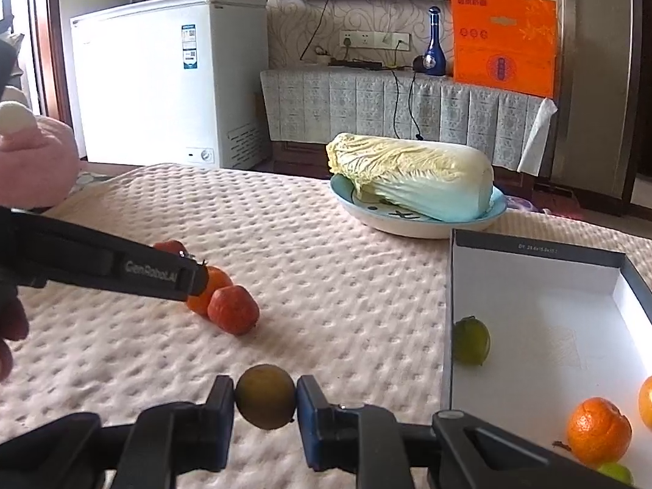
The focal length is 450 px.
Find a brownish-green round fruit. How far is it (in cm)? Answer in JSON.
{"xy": [265, 396], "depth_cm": 11.9}
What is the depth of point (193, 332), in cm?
32.5
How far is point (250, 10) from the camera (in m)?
1.845
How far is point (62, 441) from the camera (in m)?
0.073
